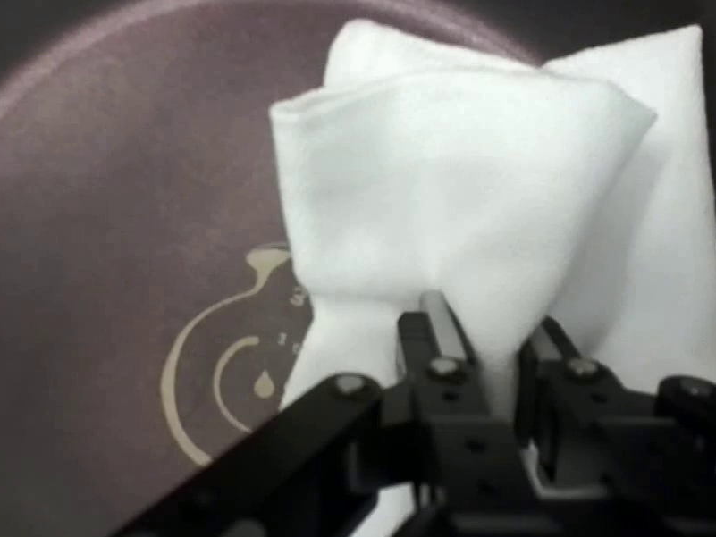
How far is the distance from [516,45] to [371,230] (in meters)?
0.07

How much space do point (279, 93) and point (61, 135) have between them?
0.07 meters

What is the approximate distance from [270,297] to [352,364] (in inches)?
1.46

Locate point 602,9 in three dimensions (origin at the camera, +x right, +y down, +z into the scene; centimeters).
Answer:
(6.3, -6.7, 16.9)

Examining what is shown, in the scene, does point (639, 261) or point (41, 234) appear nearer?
point (639, 261)

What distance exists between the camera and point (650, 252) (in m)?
0.16

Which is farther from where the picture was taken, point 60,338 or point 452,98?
point 60,338

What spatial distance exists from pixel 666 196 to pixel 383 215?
0.07 m

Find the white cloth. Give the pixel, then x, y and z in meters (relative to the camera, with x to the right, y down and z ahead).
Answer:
[458, 176], at (0.023, -0.021, 0.151)

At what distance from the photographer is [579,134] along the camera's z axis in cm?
14.0

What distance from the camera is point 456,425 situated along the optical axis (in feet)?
0.34

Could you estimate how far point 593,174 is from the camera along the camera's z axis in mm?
141

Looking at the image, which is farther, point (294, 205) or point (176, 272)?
point (176, 272)

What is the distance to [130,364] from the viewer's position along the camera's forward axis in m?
0.19

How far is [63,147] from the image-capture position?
195 millimetres

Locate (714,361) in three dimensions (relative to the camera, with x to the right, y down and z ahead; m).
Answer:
(0.088, 0.023, 0.164)

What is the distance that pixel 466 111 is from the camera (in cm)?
14.7

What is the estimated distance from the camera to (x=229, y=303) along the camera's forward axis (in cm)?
19.2
